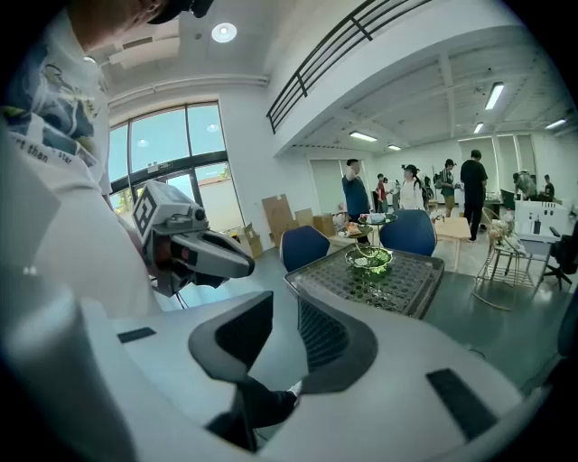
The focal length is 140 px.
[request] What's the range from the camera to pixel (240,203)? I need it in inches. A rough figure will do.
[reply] ~133 inches.
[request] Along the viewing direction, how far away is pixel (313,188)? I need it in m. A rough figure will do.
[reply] ~4.41 meters.
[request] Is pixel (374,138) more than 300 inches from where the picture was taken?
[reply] No.
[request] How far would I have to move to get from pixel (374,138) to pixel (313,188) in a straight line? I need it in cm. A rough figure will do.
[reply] ~235 centimeters.
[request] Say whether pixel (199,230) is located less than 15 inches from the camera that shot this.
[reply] Yes.
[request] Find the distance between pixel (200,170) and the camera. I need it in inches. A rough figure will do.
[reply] ~122 inches.
